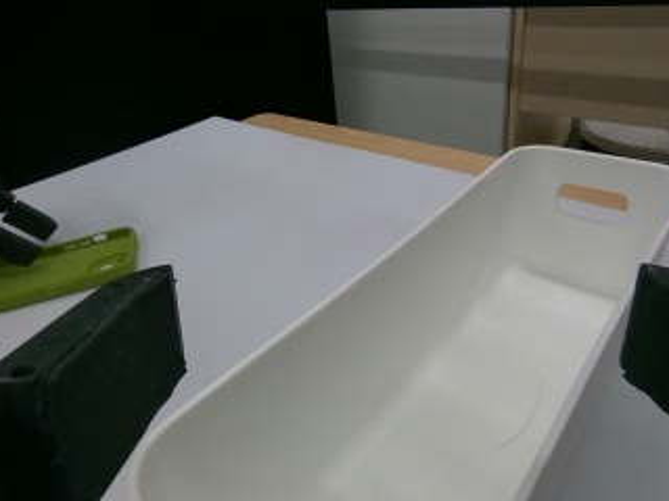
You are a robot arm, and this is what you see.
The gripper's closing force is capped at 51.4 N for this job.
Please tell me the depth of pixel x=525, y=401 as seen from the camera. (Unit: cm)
approx. 23.4 centimeters
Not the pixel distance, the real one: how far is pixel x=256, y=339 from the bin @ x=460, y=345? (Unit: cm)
approx. 13.3 centimeters
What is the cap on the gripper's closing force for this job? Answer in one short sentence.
The closing force is capped at 51.4 N.
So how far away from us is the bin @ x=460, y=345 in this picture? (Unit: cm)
approx. 27.3 centimeters
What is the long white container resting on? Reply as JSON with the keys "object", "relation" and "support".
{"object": "white container", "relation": "on", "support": "table"}
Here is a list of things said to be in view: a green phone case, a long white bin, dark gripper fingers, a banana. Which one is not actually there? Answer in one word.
Banana
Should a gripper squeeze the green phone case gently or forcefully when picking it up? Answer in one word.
Gently
